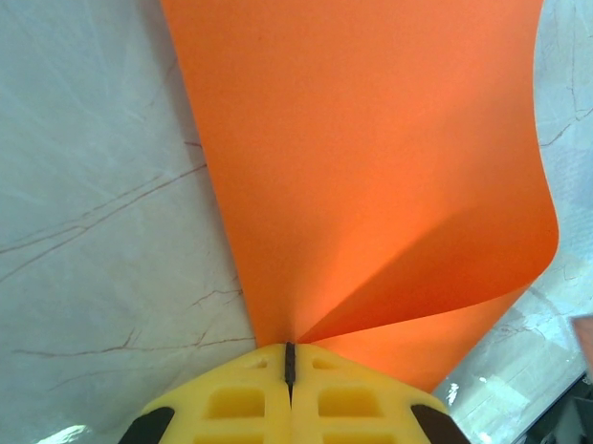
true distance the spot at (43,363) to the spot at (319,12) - 75 millimetres
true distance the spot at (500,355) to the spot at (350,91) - 172 millimetres
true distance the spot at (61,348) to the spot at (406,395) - 59 millimetres
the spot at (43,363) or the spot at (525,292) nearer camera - the spot at (43,363)
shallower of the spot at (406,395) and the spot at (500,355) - the spot at (406,395)
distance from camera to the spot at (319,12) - 65 millimetres
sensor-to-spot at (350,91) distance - 76 millimetres
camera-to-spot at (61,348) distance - 61 millimetres
